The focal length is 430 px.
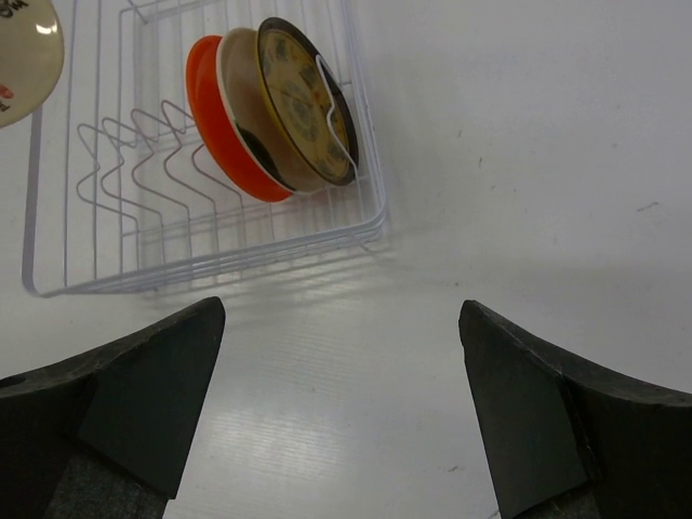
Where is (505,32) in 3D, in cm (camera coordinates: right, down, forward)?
(15.6, -23.2, 43.4)

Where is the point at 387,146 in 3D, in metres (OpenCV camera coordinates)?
(0.033, -0.112, 0.430)

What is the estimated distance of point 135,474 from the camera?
92mm

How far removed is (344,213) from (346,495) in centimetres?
25.5

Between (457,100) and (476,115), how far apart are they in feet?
0.083

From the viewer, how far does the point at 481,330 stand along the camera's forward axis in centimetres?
12.2

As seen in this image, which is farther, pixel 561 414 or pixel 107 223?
pixel 107 223

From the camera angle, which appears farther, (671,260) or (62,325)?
(62,325)

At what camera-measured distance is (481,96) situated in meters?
0.422

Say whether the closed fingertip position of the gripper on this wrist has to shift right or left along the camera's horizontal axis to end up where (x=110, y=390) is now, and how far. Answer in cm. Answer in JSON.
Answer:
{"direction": "left", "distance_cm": 4.3}

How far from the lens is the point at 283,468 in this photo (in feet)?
1.237

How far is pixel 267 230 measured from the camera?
0.433 m

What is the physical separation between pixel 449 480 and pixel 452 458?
0.057ft

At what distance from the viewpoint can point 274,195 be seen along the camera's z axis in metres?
0.373

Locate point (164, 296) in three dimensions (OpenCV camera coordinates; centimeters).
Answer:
(-19.8, 4.1, 44.0)

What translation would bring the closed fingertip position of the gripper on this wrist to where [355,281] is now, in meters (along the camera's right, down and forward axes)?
(0.006, 0.005, 0.255)

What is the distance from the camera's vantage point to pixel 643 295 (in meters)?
0.352

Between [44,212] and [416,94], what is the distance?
0.450 metres

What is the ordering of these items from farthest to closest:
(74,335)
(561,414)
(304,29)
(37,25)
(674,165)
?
(304,29) → (74,335) → (674,165) → (37,25) → (561,414)

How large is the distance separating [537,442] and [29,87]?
1.101 feet

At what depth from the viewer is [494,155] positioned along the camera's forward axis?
0.406 metres

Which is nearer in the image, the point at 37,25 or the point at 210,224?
the point at 37,25

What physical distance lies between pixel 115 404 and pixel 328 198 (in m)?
0.351

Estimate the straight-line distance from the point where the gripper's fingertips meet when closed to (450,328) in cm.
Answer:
24.9

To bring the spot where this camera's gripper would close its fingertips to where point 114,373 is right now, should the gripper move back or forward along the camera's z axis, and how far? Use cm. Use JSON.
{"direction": "back", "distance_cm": 6.6}

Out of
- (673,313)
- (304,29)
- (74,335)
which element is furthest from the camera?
(304,29)

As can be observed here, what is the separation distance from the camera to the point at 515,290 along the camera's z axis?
1.225ft
